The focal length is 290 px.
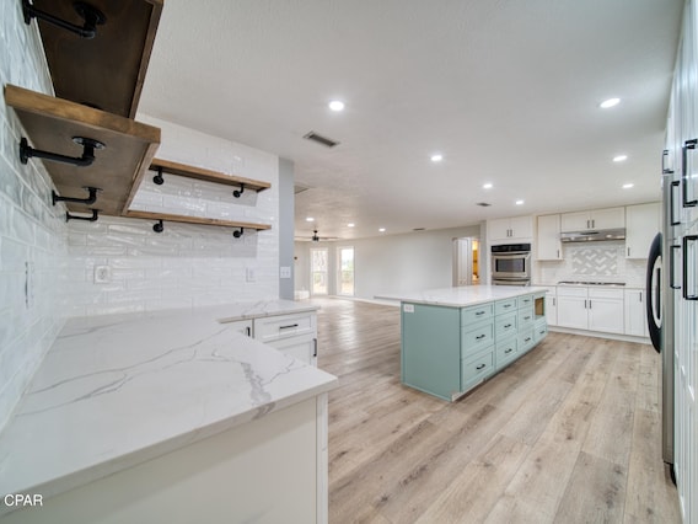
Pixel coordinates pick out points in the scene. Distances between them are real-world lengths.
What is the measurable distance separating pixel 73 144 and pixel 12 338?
501mm

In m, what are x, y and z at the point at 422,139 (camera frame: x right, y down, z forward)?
(0.61, -1.02, 2.41)

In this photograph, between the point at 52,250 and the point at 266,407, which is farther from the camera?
the point at 52,250

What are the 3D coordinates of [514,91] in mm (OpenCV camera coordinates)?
(1001, -1030, 1755)

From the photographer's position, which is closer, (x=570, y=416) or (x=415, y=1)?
(x=415, y=1)

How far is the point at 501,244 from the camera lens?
19.7 feet

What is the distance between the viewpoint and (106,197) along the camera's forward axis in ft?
4.41

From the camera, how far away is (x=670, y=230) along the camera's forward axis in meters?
1.62

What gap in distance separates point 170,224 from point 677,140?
3026mm

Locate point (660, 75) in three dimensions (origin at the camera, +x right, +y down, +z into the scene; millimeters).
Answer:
(1740, -1039, 1618)

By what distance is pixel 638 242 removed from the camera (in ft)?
15.4

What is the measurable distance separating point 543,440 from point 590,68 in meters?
2.34

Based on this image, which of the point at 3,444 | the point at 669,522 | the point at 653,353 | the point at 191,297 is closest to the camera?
the point at 3,444

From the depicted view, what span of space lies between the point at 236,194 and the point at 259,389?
201 cm

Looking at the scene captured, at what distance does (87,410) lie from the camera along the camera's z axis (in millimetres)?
632

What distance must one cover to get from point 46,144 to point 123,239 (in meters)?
1.38

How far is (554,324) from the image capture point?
17.4ft

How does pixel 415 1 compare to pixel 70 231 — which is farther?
pixel 70 231

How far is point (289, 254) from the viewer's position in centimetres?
278

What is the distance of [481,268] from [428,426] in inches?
194

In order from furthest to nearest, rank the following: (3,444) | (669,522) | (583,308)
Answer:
(583,308)
(669,522)
(3,444)

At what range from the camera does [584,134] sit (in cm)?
233

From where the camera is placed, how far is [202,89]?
172 cm
